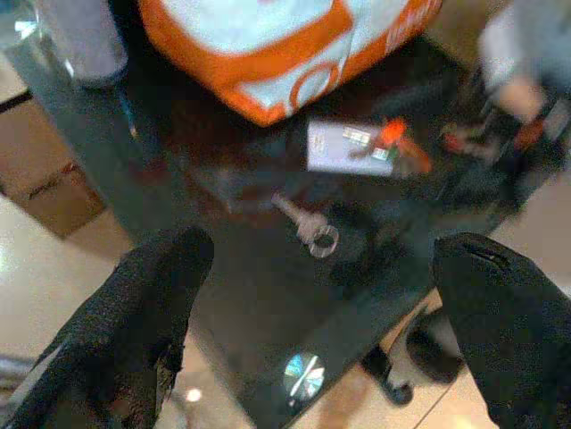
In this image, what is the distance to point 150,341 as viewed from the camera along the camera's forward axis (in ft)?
0.22

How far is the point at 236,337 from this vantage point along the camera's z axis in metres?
0.29

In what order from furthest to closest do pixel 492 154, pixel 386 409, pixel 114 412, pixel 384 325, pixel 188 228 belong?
pixel 386 409 → pixel 492 154 → pixel 384 325 → pixel 188 228 → pixel 114 412

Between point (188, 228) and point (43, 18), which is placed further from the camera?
point (43, 18)

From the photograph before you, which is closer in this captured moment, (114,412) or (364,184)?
(114,412)

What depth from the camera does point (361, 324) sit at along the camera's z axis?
301mm

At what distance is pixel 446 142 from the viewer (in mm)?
372

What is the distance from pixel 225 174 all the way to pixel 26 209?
2.271ft

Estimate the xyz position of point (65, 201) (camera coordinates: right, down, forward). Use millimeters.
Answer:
(-516, -31, 845)

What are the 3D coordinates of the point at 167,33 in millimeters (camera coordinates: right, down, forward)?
(-103, -156, 312)

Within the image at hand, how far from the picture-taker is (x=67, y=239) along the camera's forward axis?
2.820 feet

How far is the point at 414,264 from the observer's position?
0.32 meters

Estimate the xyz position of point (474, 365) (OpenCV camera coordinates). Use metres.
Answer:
(0.042, 0.034, 0.081)

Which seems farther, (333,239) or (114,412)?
(333,239)

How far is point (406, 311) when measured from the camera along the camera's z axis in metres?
0.31

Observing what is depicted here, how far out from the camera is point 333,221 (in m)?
0.33

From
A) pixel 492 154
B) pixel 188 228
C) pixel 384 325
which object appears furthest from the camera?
pixel 492 154

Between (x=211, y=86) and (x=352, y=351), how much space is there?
10.44 inches

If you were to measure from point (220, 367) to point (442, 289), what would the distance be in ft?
0.76

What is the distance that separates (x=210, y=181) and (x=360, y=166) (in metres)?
0.15

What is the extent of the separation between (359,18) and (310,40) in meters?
0.05

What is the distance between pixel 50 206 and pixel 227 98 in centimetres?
69.3

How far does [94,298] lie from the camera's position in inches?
2.53
